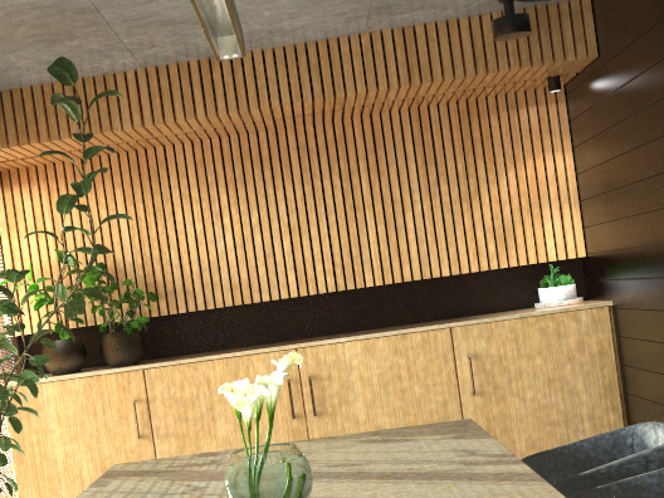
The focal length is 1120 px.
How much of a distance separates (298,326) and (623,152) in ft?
10.1

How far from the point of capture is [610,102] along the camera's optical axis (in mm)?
8254

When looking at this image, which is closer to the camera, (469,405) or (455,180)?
(469,405)

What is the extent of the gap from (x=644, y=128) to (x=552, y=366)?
7.06 feet

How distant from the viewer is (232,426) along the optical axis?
346 inches

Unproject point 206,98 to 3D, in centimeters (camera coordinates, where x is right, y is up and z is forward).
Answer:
(-93, 112, 836)

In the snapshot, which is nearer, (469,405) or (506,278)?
(469,405)

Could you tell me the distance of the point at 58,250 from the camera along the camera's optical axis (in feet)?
30.2

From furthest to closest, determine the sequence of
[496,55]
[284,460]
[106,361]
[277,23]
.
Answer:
[106,361], [496,55], [277,23], [284,460]

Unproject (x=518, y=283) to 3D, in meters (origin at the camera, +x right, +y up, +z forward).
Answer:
(1.58, -0.30, 9.67)

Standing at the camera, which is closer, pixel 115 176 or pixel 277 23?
pixel 277 23

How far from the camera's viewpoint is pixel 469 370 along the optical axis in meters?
8.74

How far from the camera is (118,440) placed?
28.8 ft

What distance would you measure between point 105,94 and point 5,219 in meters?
2.99

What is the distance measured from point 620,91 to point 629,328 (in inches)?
69.2

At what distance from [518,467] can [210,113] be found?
490 centimetres

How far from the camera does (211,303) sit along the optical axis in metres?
9.43

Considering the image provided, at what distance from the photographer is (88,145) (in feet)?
28.8

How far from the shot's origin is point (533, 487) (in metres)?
3.68

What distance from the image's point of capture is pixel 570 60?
27.6 feet

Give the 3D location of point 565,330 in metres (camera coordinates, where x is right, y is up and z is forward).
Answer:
(1.80, -0.64, 8.86)

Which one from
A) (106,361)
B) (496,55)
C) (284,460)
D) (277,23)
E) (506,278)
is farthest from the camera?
(506,278)

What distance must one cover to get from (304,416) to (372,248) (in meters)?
1.58
